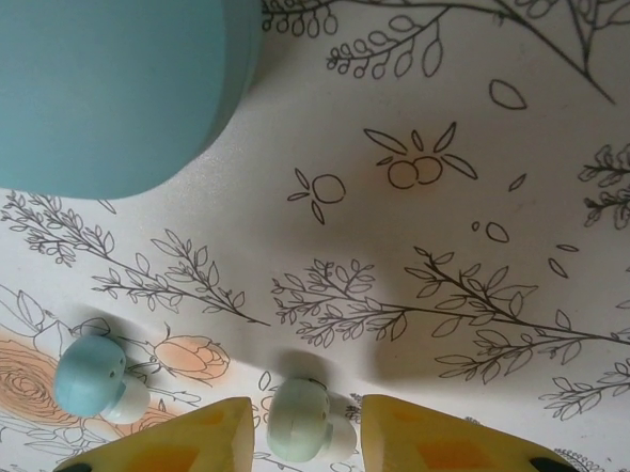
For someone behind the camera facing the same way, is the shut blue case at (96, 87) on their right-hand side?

no

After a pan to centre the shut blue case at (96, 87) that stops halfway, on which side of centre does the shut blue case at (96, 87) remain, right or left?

left

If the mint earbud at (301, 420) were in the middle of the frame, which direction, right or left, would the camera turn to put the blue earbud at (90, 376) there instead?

left

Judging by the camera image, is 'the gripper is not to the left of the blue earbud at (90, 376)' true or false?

true

